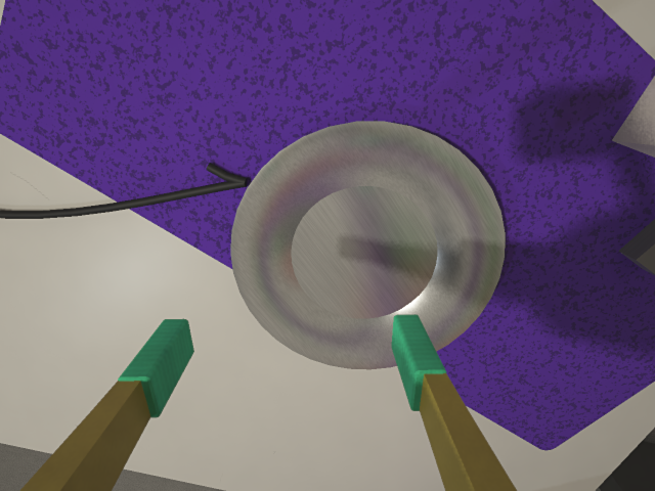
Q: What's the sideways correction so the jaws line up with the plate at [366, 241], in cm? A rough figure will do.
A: Right 4 cm.
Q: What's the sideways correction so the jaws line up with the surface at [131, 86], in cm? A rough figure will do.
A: Left 10 cm.
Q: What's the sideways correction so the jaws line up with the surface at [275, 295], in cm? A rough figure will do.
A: Left 2 cm.
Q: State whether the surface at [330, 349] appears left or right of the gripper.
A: Right.
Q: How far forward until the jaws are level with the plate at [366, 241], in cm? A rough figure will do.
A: 11 cm.
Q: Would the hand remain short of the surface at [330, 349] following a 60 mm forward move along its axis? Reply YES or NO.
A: YES.
